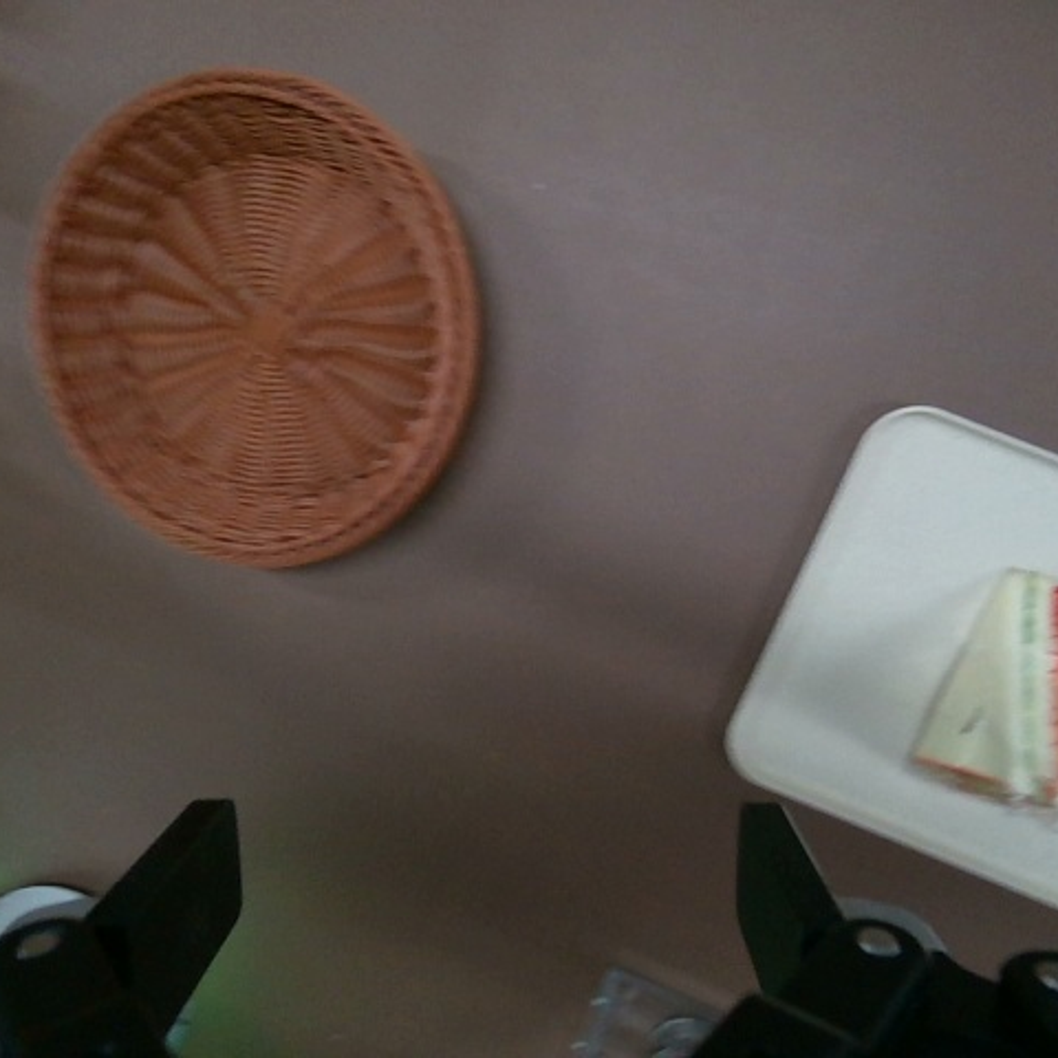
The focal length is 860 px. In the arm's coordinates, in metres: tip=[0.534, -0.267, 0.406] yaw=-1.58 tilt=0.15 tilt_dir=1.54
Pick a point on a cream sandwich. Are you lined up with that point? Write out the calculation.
Cream sandwich: pixel (1012, 695)
Going straight down, the gripper lands at: (632, 520)
Gap right in the picture ~ 0.223 m
Gap up in the picture ~ -0.093 m
Picture right, in the arm's axes = (cos(yaw), sin(yaw)) = (cos(-1.58), sin(-1.58)) = (-0.009, -1.000)
Picture up, in the arm's axes = (-sin(yaw), cos(yaw)) = (1.000, -0.009)
Move = gap right * picture right + gap up * picture up = 0.223 * (-0.009, -1.000) + (-0.093) * (1.000, -0.009) = (-0.095, -0.222) m
Target = tip + move = (0.534, -0.267) + (-0.095, -0.222) = (0.439, -0.489) m
Distance to move = sqrt((-0.095)**2 + (-0.222)**2) = 0.241 m
Lined up (within 0.02 m)? 0.241 >= 0.02, so no
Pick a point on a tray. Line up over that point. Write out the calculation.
Tray: pixel (884, 640)
Going straight down, the gripper lands at: (632, 520)
Gap right in the picture ~ 0.162 m
Gap up in the picture ~ -0.077 m
Picture right, in the arm's axes = (cos(yaw), sin(yaw)) = (cos(-1.58), sin(-1.58)) = (-0.009, -1.000)
Picture up, in the arm's axes = (-sin(yaw), cos(yaw)) = (1.000, -0.009)
Move = gap right * picture right + gap up * picture up = 0.162 * (-0.009, -1.000) + (-0.077) * (1.000, -0.009) = (-0.078, -0.161) m
Target = tip + move = (0.534, -0.267) + (-0.078, -0.161) = (0.456, -0.428) m
Distance to move = sqrt((-0.078)**2 + (-0.161)**2) = 0.179 m
Lined up before moving (within 0.02 m)? 0.179 >= 0.02, so no
